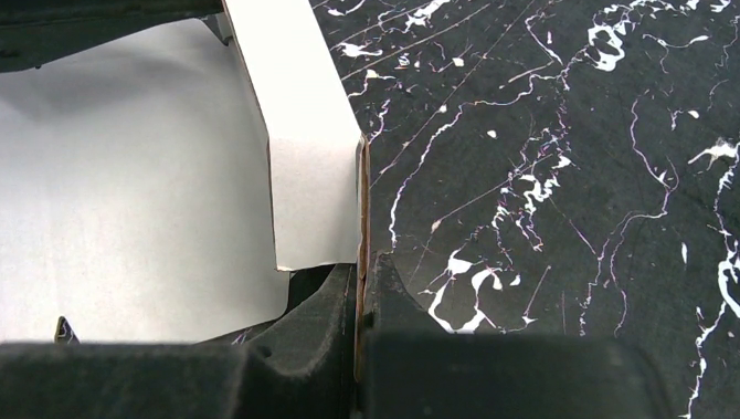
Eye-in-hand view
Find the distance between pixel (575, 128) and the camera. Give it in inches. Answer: Pixel (575, 128) sits about 9.4 in away.
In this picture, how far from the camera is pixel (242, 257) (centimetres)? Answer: Roughly 18.2 cm.
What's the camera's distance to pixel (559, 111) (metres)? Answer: It's 0.243 m away.
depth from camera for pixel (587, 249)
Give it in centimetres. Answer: 20.4 cm, roughly.
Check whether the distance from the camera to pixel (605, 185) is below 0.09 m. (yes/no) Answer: No.
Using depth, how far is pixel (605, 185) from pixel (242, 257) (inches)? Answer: Just about 6.6 in.
